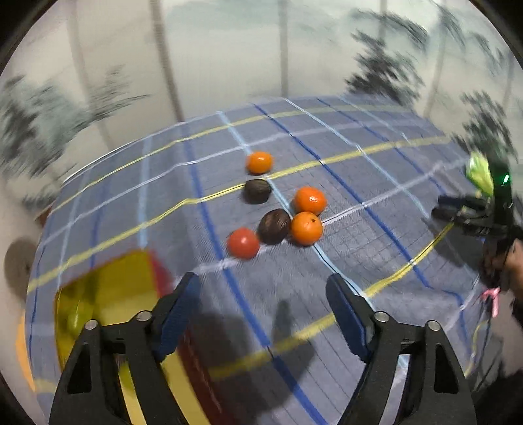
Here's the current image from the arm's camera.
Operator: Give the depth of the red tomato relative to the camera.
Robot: 8.3 inches
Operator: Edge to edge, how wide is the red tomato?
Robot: 1.4 inches
